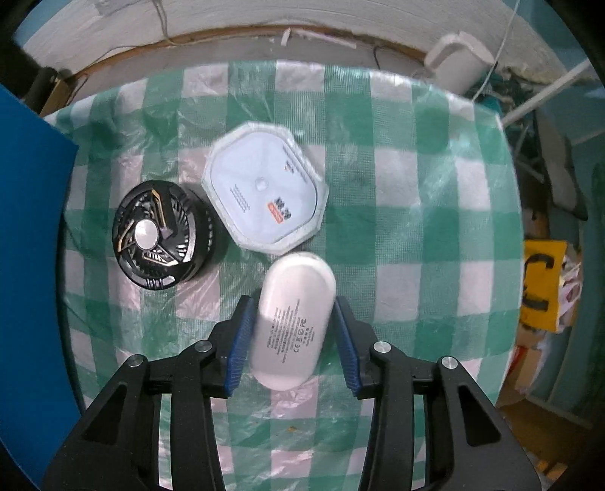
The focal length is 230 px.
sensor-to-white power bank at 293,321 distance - 10.8 cm
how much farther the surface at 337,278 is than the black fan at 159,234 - 2.8 cm
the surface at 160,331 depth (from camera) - 12.8 cm
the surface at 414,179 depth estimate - 12.8 cm
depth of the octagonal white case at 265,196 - 11.0 cm
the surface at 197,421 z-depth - 4.4 cm
